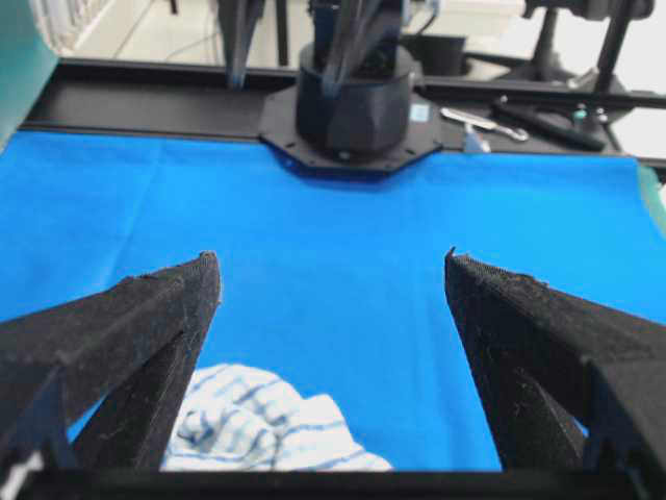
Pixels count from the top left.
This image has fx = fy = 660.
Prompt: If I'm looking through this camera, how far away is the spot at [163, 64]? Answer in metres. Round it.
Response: 0.87m

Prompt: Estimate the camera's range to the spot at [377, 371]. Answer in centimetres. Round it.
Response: 48cm

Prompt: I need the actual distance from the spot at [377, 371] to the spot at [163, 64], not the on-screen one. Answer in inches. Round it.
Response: 22in

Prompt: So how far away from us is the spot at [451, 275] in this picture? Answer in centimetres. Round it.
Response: 16cm

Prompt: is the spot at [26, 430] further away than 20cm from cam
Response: no

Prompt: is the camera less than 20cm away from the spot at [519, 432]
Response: yes

